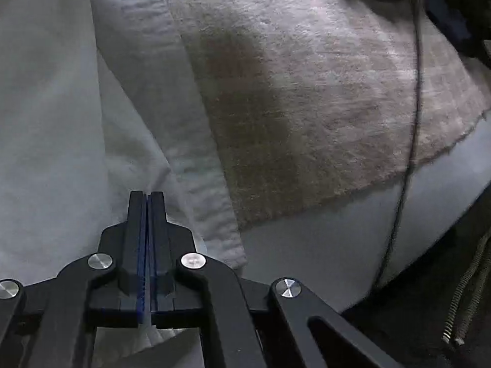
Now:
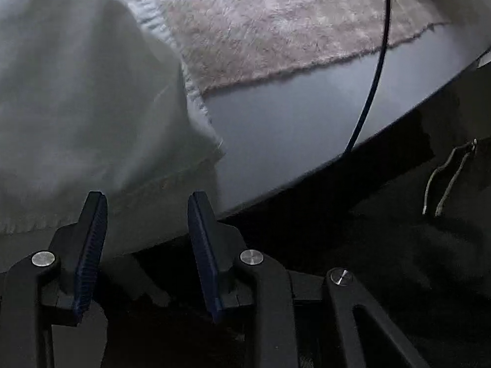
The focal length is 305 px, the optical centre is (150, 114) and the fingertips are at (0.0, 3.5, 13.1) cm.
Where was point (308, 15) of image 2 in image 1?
[375, 118]
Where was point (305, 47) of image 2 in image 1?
[366, 162]
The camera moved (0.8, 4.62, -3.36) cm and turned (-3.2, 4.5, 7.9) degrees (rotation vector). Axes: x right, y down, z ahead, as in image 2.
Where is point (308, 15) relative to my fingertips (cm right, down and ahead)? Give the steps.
In image 1: (375, 118)
Lens distortion: too large to triangulate
Depth by eye ≈ 18.7 cm
Right of the camera ≈ 11.2 cm
Down from the camera ≈ -7.0 cm
From the fingertips = (right, down, depth) - fingertips = (11.2, -7.0, 18.7) - (0.0, 3.5, 13.1) = (11.2, -10.5, 5.6) cm
Would the fingertips close on that exact spot? no
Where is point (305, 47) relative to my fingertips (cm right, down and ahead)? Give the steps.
In image 1: (366, 162)
Lens distortion: too large to triangulate
Depth by eye ≈ 17.7 cm
Right of the camera ≈ 10.1 cm
Down from the camera ≈ -4.4 cm
From the fingertips = (right, down, depth) - fingertips = (10.1, -4.4, 17.7) - (0.0, 3.5, 13.1) = (10.1, -7.9, 4.6) cm
Would the fingertips close on that exact spot? no
